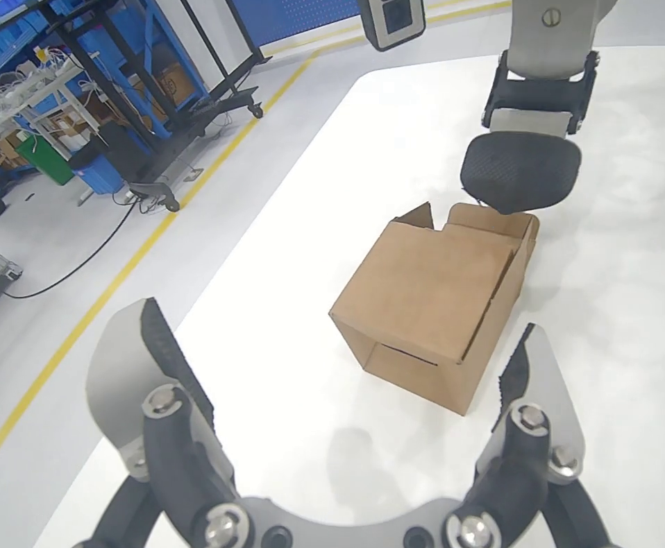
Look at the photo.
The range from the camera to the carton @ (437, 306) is 177mm.
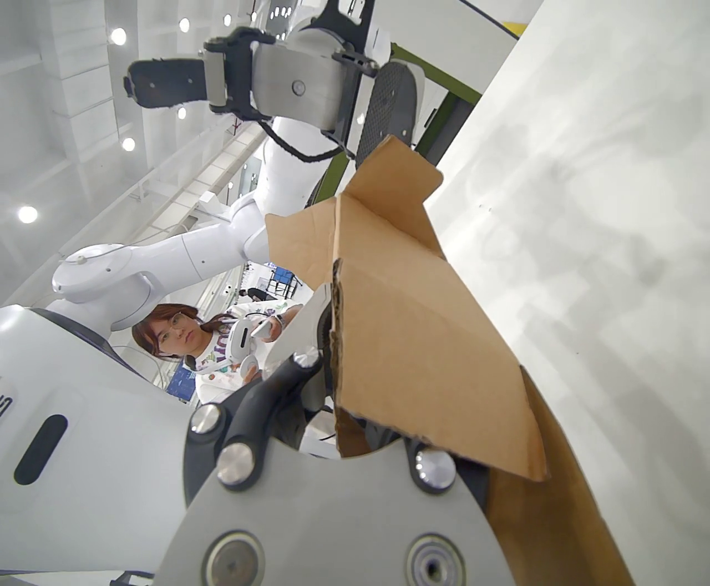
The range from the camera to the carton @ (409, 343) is 74mm.
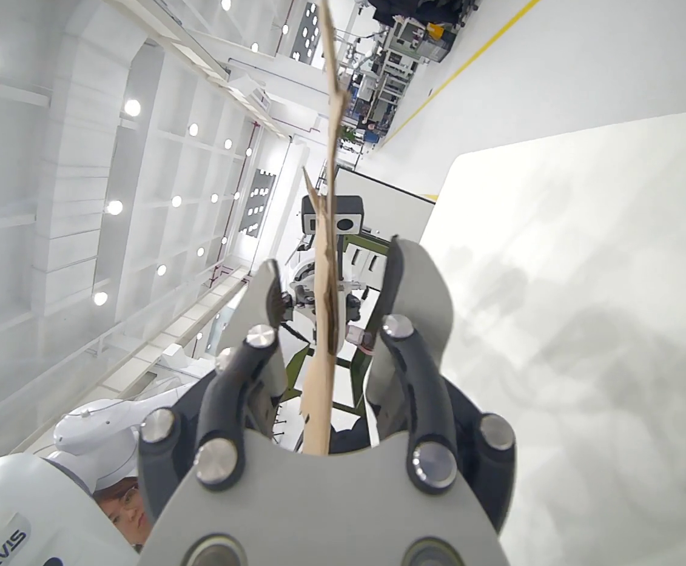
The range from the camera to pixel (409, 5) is 2505mm.
